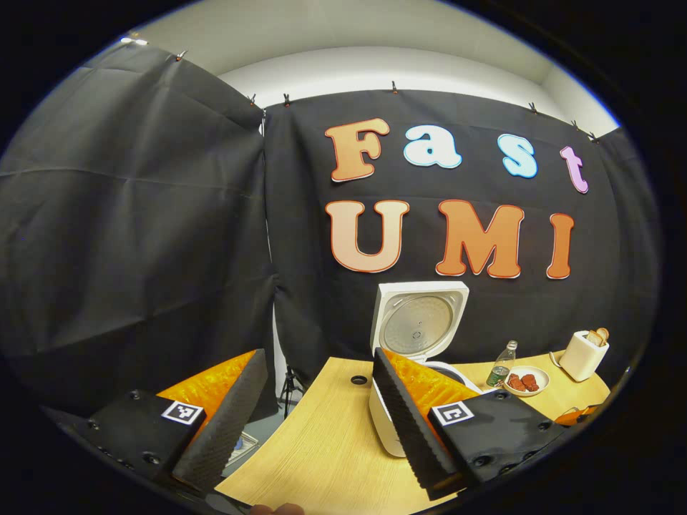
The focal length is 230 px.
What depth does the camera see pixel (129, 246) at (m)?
0.376 meters
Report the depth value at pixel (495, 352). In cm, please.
74.7 centimeters
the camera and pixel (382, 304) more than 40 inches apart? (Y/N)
N
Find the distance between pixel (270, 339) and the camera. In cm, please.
97.4 centimeters
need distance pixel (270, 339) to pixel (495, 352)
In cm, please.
103.2 centimeters
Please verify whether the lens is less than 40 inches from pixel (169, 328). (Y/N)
Y
